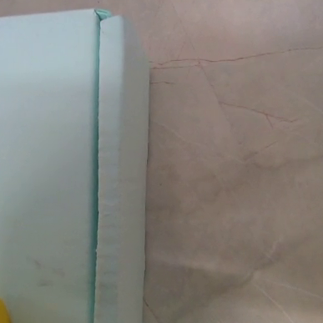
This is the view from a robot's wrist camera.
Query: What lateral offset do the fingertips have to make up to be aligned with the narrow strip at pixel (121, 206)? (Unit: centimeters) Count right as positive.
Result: -1.3
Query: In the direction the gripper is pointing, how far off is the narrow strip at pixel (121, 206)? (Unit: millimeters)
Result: 14
